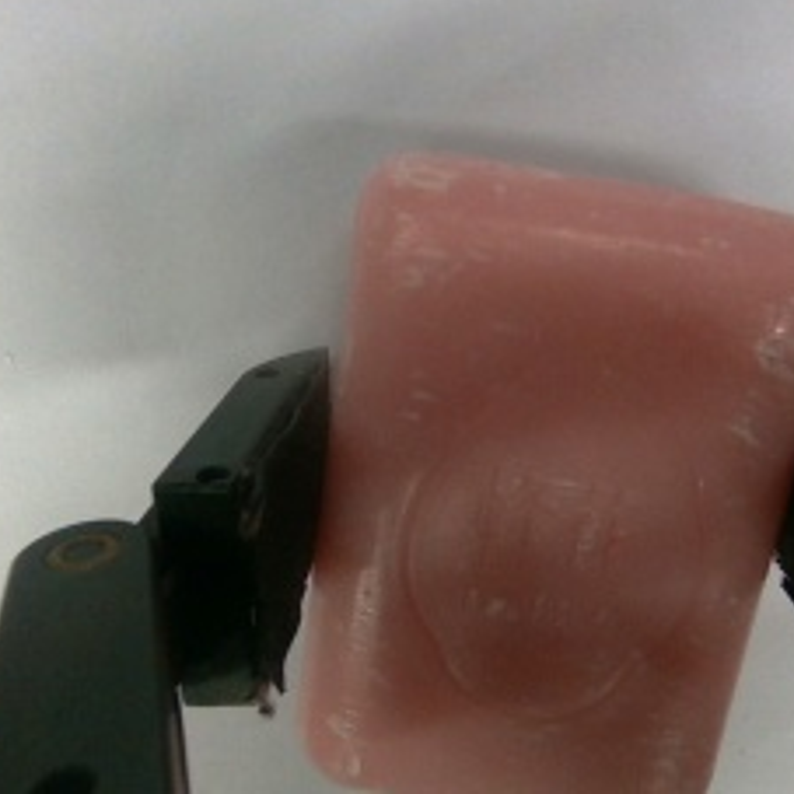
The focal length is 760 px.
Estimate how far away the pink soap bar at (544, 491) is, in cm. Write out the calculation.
Real span ≈ 4.6 cm
Edges: (330, 461), (777, 525)
Span in the image = √((777 - 330)² + (525 - 461)²) = 452 px
Distance from the camera = focal length · real span / span in the image = 760 · 4.6 / 452 = 7.7 cm
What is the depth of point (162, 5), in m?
0.10
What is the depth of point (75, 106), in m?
0.10
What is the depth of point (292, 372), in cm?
8.9
